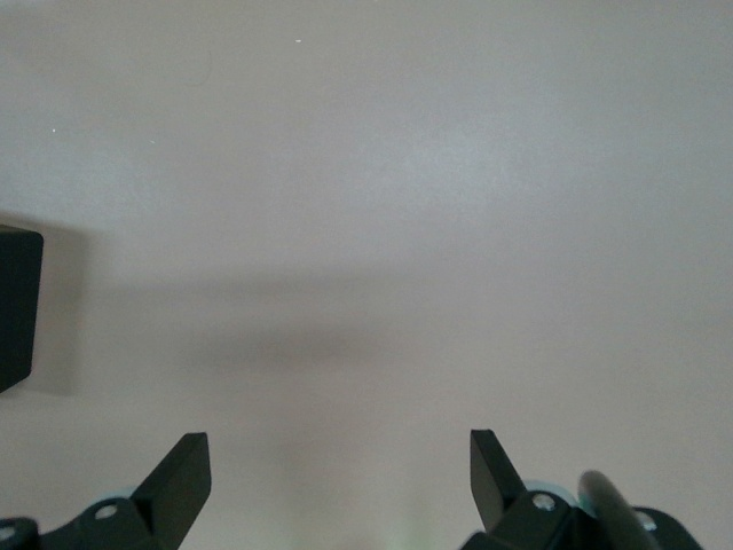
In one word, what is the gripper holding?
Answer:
Nothing
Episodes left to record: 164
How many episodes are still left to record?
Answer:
There are 164 episodes left to record.
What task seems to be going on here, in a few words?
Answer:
Unclear; the open gripper isn't handling anything.
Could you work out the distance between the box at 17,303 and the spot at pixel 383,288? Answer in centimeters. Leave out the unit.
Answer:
50.2
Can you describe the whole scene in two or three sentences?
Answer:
The view looks onto a plain, pale grey surface with soft reflections and blurry shadows. Two black gripper fingers reach in from the bottom edge, with screws visible on them. A dark, straight-edged object is partly in view at the left edge.
